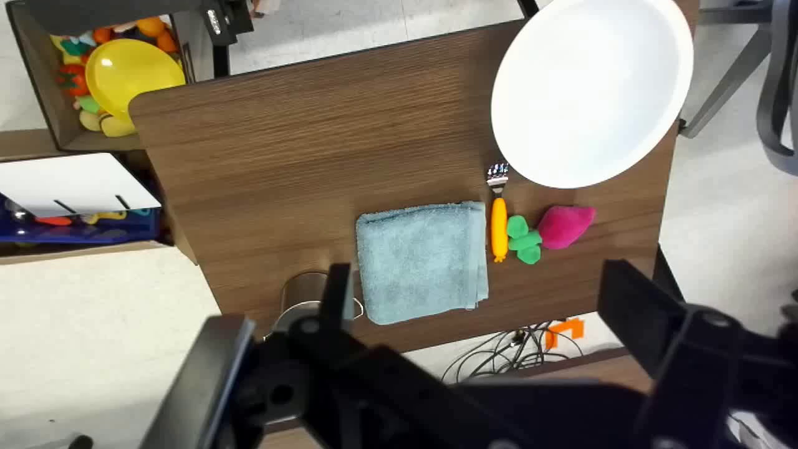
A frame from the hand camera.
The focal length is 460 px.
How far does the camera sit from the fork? 60.0 cm
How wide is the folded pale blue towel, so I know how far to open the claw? 17.1 cm
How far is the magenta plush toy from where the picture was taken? 57.7 cm
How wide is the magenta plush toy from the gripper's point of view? 6.2 cm
